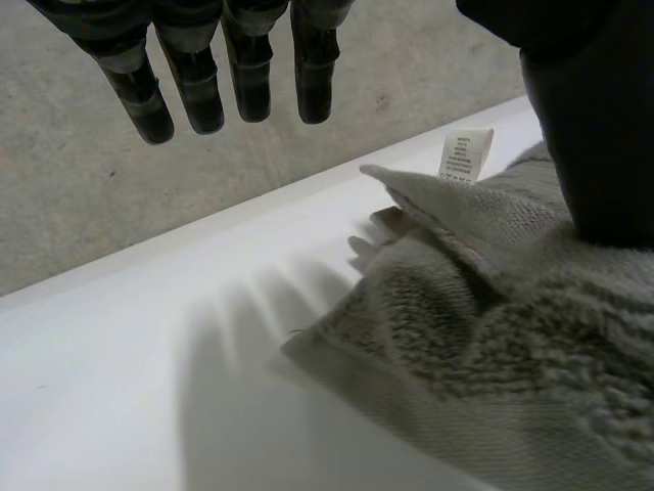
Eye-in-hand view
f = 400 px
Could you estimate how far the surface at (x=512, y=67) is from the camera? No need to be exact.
74 cm
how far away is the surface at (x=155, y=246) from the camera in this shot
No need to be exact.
51 cm
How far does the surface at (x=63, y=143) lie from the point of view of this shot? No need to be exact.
51 cm
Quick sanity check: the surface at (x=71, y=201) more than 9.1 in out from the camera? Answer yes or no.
Yes
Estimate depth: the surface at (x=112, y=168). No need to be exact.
54 cm
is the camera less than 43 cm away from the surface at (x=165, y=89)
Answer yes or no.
No
